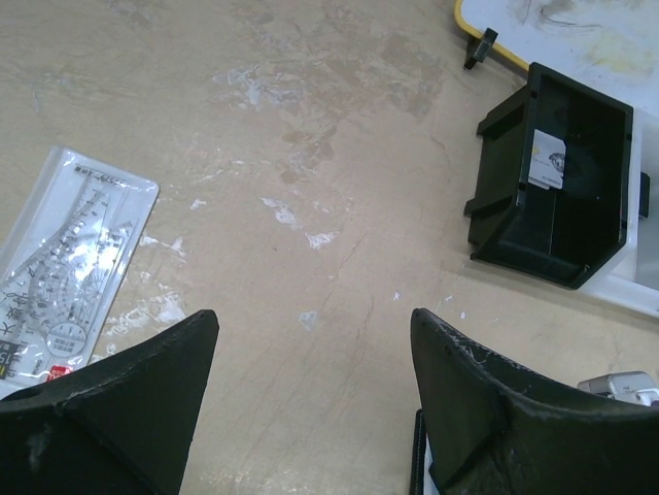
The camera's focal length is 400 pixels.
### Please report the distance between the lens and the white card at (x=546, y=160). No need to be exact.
43cm

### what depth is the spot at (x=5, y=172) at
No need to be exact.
30cm

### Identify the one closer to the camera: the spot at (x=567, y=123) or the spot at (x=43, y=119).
the spot at (x=43, y=119)

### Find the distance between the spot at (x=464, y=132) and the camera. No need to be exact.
42cm

